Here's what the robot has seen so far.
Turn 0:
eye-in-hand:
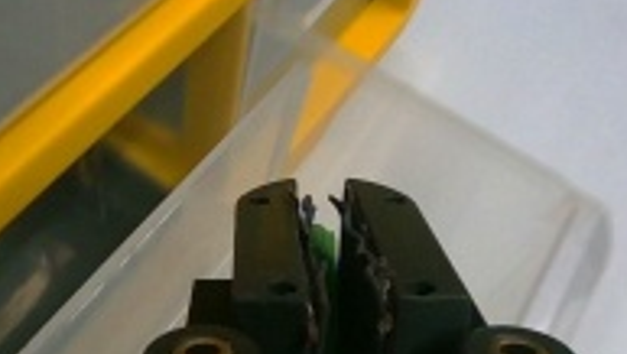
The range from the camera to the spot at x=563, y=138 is 31.1 centimeters.
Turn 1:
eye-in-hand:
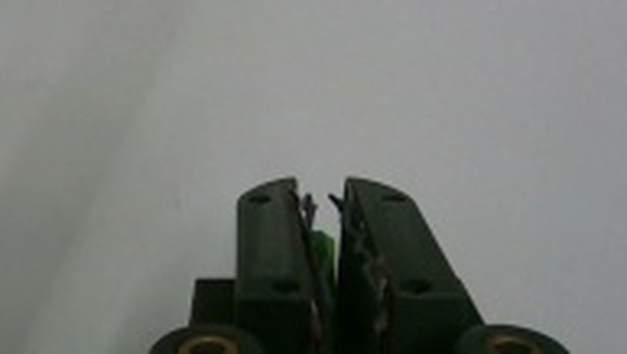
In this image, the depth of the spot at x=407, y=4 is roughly 19.0 centimeters.
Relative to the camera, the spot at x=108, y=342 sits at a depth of 13.5 centimeters.
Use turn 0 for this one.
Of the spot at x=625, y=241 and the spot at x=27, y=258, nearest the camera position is the spot at x=27, y=258.
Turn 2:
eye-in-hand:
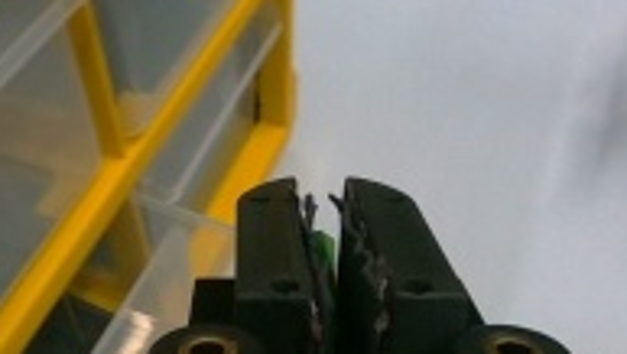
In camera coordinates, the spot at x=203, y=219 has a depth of 22.7 centimeters.
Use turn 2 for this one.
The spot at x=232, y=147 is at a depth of 33.7 centimeters.
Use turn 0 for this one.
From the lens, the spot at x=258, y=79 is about 18.7 centimeters away.
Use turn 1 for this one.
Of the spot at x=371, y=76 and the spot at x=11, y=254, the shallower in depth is the spot at x=11, y=254.
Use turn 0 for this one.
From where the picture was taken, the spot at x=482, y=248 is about 26.5 centimeters away.
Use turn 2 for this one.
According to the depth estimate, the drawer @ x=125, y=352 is 21.9 centimeters from the camera.
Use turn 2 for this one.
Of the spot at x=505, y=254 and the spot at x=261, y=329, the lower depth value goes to the spot at x=261, y=329.
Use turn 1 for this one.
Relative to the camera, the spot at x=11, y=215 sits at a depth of 14.5 centimeters.
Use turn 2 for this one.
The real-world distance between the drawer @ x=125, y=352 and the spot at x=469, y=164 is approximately 23.2 centimeters.
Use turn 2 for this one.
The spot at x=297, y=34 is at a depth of 45.3 centimeters.
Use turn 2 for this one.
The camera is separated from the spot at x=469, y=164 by 39.0 centimeters.
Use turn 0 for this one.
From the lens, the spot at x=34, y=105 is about 11.8 centimeters away.
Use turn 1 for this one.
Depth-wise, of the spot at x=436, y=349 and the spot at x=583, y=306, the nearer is the spot at x=436, y=349.
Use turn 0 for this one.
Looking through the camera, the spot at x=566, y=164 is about 30.3 centimeters away.
